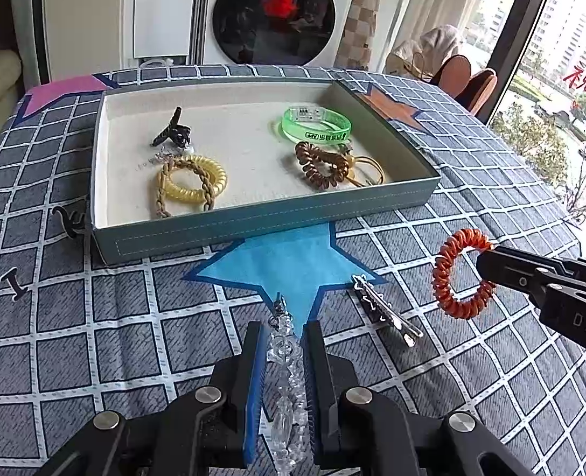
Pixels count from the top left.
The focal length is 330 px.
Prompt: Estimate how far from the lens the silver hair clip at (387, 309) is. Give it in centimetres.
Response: 21.8cm

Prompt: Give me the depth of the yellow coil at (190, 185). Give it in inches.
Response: 10.3in

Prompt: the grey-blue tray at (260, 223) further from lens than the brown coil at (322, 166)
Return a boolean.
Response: False

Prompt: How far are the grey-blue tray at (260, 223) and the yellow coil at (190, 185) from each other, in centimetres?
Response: 7.5cm

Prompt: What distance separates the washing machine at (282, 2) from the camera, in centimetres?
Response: 106.3cm

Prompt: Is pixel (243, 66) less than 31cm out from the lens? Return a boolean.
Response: False

